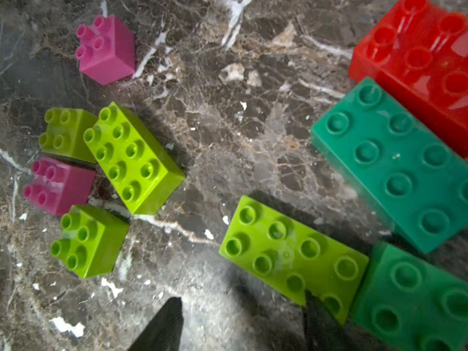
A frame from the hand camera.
Input: If a vertical line through the gripper splits the frame and I delete the piece holding the small pink cube at (x=56, y=184), is it the right or left piece that gets deleted?
Output: left
Input: Would `dist(the small pink cube at (x=56, y=184)) < dist(the long dark green brick at (x=406, y=167))` evaluate to true, with dist measured from the camera?
Output: no
Input: Which side border of the image, left or right, has less space between it and the long orange-red brick at (x=453, y=69)?
Output: right
Input: In a coordinate system for this image where y increases upward, would the long lime green brick at (x=290, y=252) get a higher y value than the small pink cube at (x=56, y=184)?
Output: no
Input: Swiping the small pink cube at (x=56, y=184) toward the gripper: left or right, from the camera's view?
Output: right
Input: Discarding the one that sits lower in the picture, which of the long dark green brick at (x=406, y=167) or the long orange-red brick at (x=453, y=69) is kept?
Output: the long orange-red brick
